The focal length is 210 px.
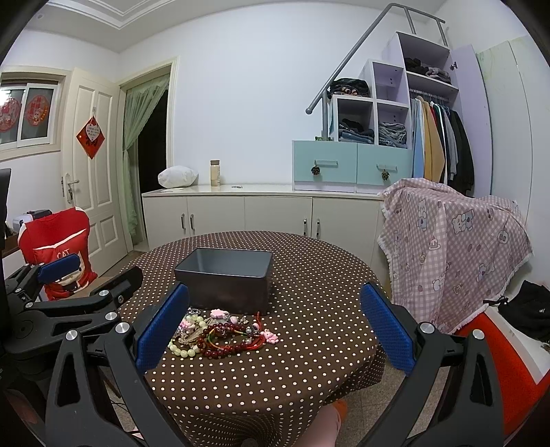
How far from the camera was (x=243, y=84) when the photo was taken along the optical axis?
1.398 metres

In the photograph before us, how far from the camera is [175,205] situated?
123.6cm

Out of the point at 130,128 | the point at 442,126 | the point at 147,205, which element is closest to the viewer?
the point at 442,126

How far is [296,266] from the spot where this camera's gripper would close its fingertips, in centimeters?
32.3

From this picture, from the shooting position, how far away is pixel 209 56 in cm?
135.7

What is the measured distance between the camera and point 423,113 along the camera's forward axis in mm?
902

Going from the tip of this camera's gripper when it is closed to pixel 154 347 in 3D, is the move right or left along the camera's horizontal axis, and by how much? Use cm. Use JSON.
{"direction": "left", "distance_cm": 5.0}

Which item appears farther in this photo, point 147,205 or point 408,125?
point 147,205

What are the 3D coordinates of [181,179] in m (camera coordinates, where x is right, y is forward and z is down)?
(-0.707, 1.479, -0.338)

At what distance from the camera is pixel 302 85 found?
1.332 meters

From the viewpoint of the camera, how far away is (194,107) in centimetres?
150.7

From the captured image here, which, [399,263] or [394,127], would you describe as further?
[394,127]

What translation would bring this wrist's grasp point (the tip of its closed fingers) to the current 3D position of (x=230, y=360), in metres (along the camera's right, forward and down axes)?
(-0.053, 0.079, 0.123)

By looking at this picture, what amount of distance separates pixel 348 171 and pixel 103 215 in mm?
2207

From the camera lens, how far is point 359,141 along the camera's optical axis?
3.559ft

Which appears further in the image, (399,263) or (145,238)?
(145,238)

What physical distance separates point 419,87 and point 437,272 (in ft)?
4.277

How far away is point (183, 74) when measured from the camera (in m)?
1.433

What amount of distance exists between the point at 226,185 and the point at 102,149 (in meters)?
1.457

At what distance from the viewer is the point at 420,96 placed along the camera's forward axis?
3.149ft

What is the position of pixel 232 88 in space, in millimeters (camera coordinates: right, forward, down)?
(-332, 1420, -1076)

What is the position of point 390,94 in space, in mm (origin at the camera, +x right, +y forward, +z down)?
(820, 1132, -923)

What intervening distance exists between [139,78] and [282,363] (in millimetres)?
2609

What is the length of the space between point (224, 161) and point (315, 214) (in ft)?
2.932

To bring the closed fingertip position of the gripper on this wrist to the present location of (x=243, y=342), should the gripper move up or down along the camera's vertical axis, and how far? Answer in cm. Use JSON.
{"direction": "down", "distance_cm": 10.9}

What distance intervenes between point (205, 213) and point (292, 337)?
1.083 m

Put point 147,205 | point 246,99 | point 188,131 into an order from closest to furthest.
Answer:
1. point 147,205
2. point 246,99
3. point 188,131
